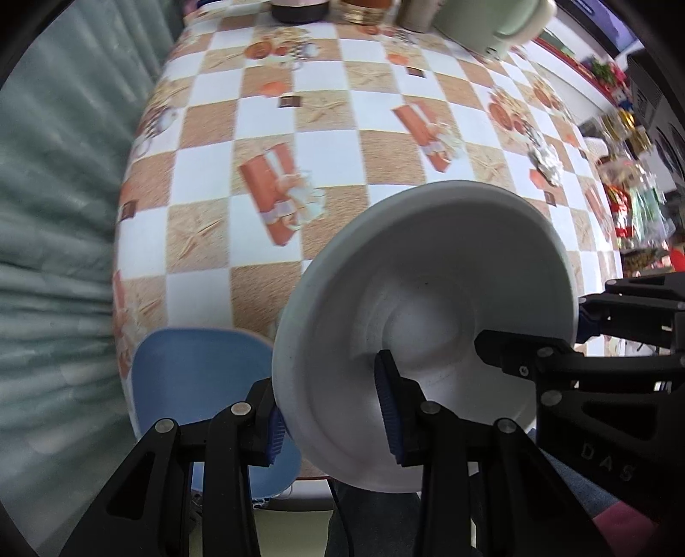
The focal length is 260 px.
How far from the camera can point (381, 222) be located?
7.7cm

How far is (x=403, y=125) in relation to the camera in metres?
0.241

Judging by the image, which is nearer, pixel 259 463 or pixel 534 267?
pixel 259 463

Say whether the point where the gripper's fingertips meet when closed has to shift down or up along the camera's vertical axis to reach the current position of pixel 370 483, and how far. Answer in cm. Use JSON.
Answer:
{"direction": "down", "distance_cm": 5.1}

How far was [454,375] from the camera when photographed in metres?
0.138

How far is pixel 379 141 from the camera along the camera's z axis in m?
0.235

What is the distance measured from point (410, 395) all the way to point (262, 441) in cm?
5.3

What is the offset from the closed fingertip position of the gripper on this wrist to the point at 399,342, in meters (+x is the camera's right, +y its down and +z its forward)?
(0.032, -0.006, 0.004)

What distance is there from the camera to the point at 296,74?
238mm

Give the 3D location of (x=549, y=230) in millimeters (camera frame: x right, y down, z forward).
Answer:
(89, -24, 82)

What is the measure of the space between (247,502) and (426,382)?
119 millimetres

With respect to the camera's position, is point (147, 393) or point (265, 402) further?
point (147, 393)

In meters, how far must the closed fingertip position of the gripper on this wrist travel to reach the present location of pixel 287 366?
0.053

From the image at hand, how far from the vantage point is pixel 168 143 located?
21.1cm

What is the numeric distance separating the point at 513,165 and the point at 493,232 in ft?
0.846

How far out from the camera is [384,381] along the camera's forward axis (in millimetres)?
100

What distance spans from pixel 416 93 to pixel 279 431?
1.179ft

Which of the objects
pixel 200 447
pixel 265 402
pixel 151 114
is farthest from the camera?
pixel 151 114

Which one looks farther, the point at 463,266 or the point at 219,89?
the point at 219,89

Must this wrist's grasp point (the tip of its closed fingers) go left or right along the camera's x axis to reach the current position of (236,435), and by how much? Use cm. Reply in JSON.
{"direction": "left", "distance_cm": 2.9}

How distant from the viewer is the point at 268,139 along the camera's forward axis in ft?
0.739

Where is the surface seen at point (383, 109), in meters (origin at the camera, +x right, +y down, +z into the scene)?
(0.050, -0.201, 0.242)

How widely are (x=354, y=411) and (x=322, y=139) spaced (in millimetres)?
237

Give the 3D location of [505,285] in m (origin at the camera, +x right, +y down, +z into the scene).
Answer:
(0.086, -0.001, 0.116)

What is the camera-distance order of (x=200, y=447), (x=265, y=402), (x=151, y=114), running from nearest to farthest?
(x=200, y=447), (x=265, y=402), (x=151, y=114)

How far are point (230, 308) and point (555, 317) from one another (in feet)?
0.733

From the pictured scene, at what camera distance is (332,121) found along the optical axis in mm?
234
